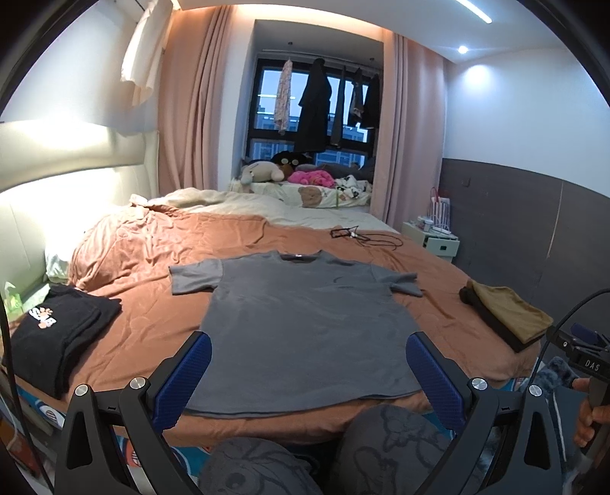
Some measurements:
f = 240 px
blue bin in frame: NO
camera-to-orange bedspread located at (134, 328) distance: 0.417m
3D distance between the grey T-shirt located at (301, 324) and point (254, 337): 0.118m
